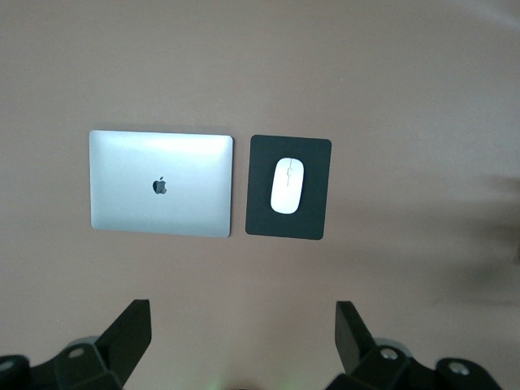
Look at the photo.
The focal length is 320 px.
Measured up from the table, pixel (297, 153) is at 0 mm.
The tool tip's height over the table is 499 mm.
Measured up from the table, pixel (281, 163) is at 15 mm.
